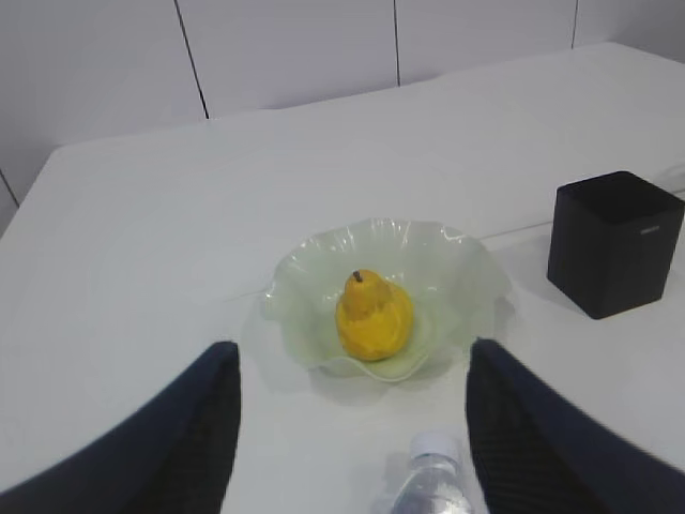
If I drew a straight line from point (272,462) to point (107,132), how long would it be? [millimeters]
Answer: The real-world distance between point (272,462) and point (107,132) is approximately 844 mm.
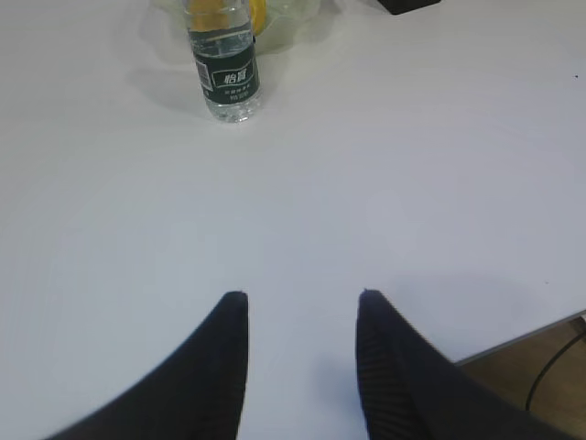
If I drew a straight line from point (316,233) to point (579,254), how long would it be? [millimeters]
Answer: The real-world distance between point (316,233) and point (579,254) is approximately 211 mm.
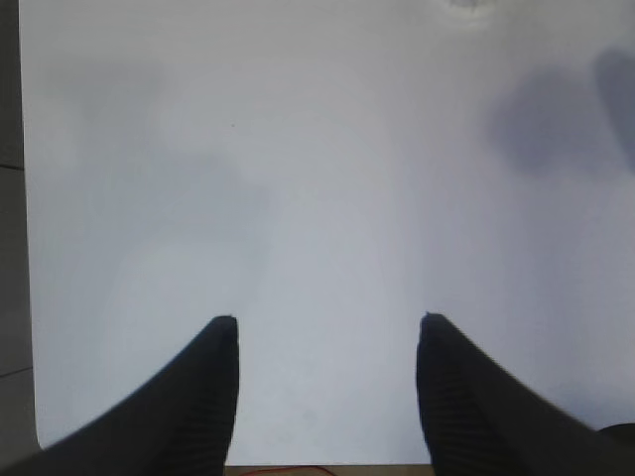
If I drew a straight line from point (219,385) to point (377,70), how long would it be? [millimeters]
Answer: The real-world distance between point (219,385) and point (377,70) is approximately 319 mm.
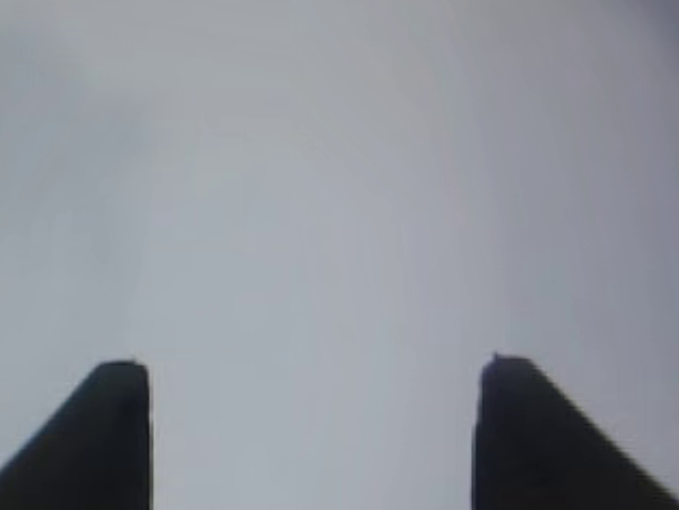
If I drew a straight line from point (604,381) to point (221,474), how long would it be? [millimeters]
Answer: The real-world distance between point (604,381) and point (221,474) is approximately 130 mm.
